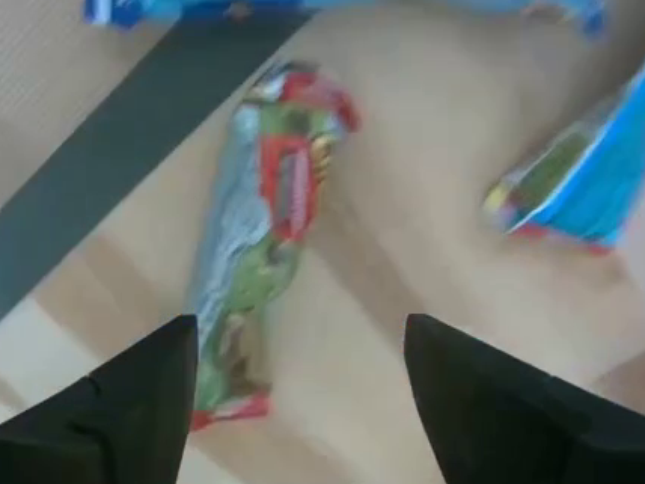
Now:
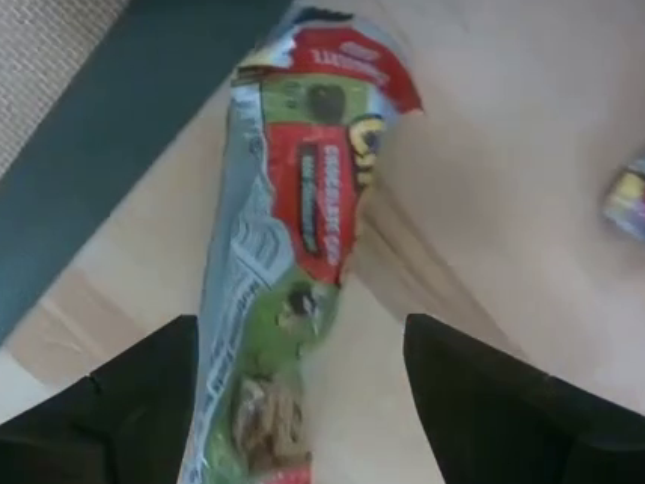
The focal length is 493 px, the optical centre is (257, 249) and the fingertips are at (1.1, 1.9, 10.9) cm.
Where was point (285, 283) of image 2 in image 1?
[263, 243]
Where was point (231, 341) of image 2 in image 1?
[223, 281]
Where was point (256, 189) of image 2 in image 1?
[248, 178]
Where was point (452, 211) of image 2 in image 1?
[380, 201]
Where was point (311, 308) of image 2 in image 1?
[281, 261]
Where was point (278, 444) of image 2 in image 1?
[248, 370]
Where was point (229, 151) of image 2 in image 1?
[227, 151]
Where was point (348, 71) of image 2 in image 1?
[314, 98]
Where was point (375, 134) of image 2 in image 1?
[330, 144]
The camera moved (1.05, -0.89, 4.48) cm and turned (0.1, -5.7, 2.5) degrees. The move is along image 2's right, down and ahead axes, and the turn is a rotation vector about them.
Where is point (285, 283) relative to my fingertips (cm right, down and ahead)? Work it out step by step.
Match in image 1: (263, 243)
Lens distortion: small
With the camera's turn undone = (263, 243) rotated by (-0.1, 5.7, -2.5) degrees = (312, 242)
Shift in y = 242 − 283 = -41 px
Pixels from centre = 242 − 249 = -7 px
Depth = (focal length × move down − pixels from centre × move ahead) / shift = (493 × (-0.89) − (-7) × 4.48) / (-41) = (-438.77 − (-31.36)) / (-41) = -407.41 / (-41) = 9.9 cm
Right of the camera = (x − centre x) × depth / focal length = (285 − 257) × 9.9 / 493 = 0.6 cm
Down from the camera = (y − centre y) × depth / focal length = (283 − 249) × 9.9 / 493 = 0.7 cm
Offset = (right, down, depth) − fingertips = (0.6, 0.7, 9.9) − (1.1, 1.9, 10.9) = (-0.5, -1.2, -1.0) cm
Between the fingers? maybe
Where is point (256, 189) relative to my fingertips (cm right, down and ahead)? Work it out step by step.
Match in image 1: (248, 178)
Lens distortion: small
With the camera's turn undone = (248, 178) rotated by (-0.1, 5.7, -2.5) degrees = (294, 178)
Shift in x = 294 − 256 = 38 px
Pixels from centre = 294 − 257 = 37 px
Depth = (focal length × move right − pixels from centre × move ahead) / shift = (493 × 1.05 − 37 × 4.48) / 38 = (517.65 − 165.76) / 38 = 351.89 / 38 = 9.3 cm
Right of the camera = (x − centre x) × depth / focal length = (256 − 257) × 9.3 / 493 = 0.0 cm
Down from the camera = (y − centre y) × depth / focal length = (189 − 249) × 9.3 / 493 = -1.1 cm
Offset = (right, down, depth) − fingertips = (0.0, -1.1, 9.3) − (1.1, 1.9, 10.9) = (-1.1, -3.0, -1.6) cm
Between the fingers? no
